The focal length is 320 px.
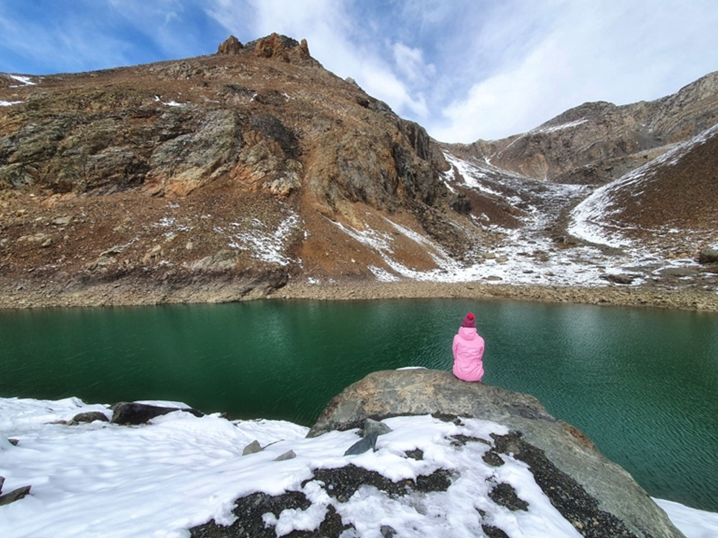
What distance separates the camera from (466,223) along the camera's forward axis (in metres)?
55.5

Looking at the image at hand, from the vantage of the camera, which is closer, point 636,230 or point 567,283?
point 567,283

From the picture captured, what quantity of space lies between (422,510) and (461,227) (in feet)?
171

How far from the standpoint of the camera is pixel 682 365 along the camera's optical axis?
49.2ft

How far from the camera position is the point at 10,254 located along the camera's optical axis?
25.2m

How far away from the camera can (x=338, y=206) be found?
40051mm

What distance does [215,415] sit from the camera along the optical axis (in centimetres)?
904

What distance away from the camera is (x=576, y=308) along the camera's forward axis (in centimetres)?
2621

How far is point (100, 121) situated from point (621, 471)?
4803 centimetres

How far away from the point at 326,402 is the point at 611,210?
62.3m

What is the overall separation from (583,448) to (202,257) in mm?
29005

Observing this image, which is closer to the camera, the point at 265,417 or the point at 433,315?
the point at 265,417

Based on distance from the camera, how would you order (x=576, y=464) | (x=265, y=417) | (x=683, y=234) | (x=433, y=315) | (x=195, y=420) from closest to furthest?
(x=576, y=464), (x=195, y=420), (x=265, y=417), (x=433, y=315), (x=683, y=234)

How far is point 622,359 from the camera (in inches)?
620

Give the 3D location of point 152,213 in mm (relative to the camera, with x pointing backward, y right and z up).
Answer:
(-30842, -19964, 5402)

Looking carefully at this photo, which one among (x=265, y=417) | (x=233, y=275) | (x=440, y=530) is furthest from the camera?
(x=233, y=275)

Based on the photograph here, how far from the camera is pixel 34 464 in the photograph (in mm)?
4918

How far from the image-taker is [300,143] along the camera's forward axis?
44479 millimetres

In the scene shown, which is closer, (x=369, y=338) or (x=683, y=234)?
(x=369, y=338)

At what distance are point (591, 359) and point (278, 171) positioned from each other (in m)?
35.2

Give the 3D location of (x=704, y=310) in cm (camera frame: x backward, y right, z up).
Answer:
(-2433, 2549, -304)

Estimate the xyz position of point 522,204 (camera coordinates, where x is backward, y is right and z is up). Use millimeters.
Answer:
(-77719, 38929, 15421)

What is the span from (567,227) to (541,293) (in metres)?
34.7
